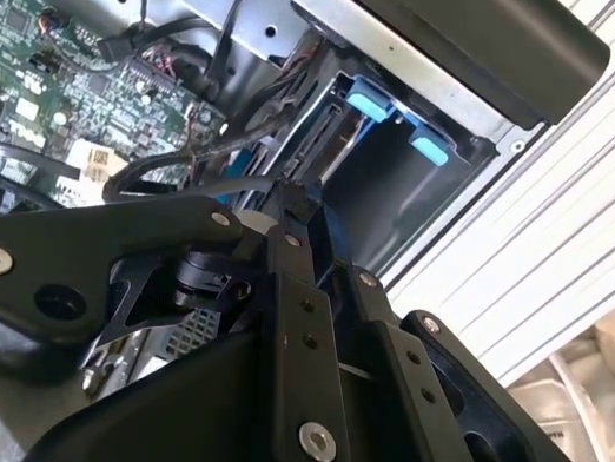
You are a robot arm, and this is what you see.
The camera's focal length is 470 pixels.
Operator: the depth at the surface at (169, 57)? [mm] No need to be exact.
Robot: 291
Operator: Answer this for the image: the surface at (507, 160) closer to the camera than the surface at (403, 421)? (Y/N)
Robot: N.
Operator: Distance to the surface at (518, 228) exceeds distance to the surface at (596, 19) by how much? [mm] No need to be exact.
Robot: 81
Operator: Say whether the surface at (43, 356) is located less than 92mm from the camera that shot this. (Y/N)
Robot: Y.
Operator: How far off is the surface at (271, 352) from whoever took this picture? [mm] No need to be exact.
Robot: 76
